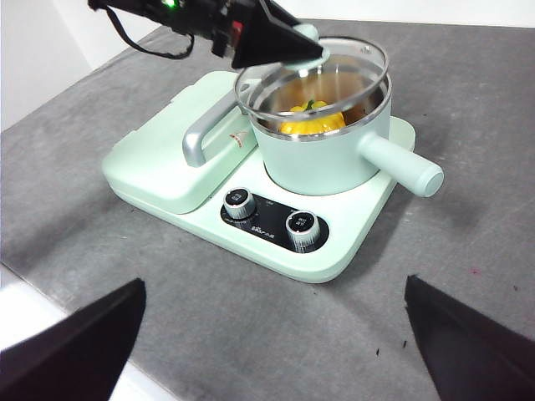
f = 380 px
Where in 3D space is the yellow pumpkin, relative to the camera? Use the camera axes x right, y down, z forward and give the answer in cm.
(5.8, -7.6, 36.8)
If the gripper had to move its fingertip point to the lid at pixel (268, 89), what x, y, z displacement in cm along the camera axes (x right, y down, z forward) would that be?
(-0.7, -15.8, 31.9)
